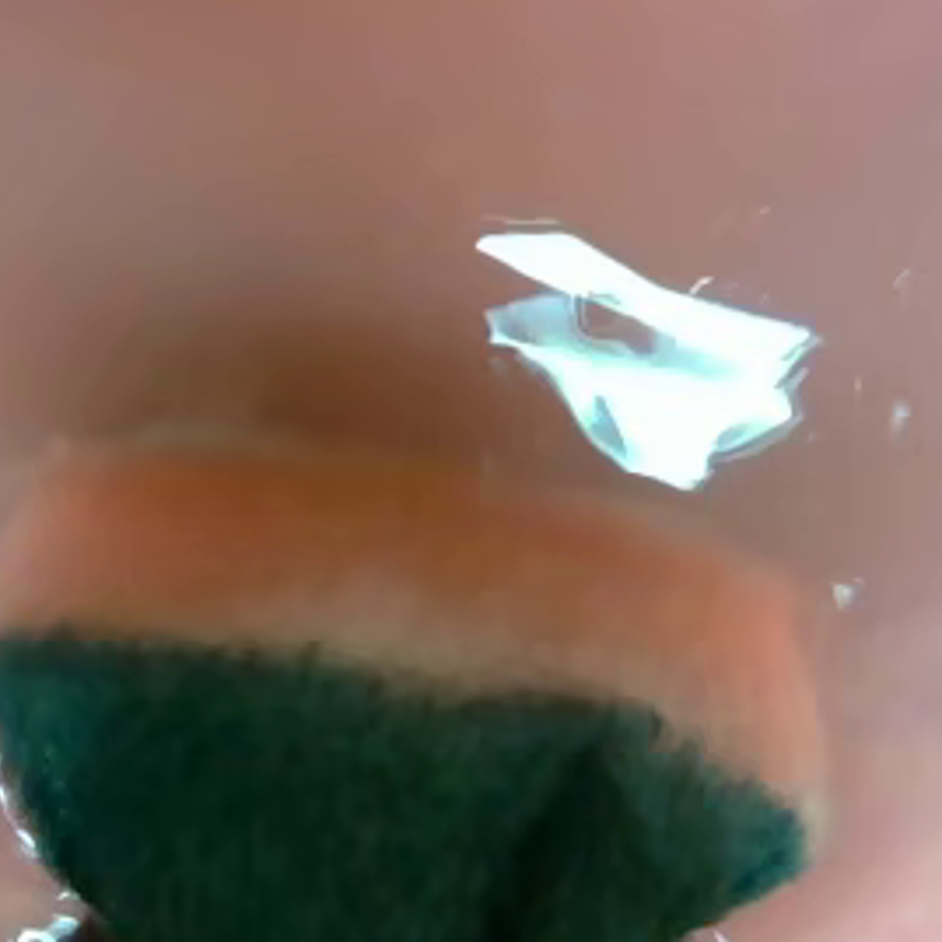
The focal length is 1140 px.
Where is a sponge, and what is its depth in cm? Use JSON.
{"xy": [393, 698], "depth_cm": 7.4}
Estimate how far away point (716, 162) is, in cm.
7.3
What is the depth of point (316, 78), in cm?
7.1
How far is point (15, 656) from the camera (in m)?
0.08
